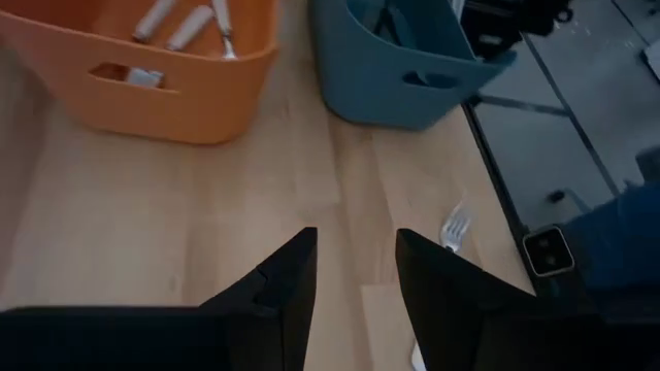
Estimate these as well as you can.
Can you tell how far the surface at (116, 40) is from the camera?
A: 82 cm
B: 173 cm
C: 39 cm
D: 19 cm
D
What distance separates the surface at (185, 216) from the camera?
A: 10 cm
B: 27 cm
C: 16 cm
B
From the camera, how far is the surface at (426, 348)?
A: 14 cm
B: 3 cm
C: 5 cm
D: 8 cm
D
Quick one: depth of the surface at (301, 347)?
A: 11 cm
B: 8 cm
B
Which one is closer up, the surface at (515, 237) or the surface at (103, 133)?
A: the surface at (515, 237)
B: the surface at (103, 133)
B
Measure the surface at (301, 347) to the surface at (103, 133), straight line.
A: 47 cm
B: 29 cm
B
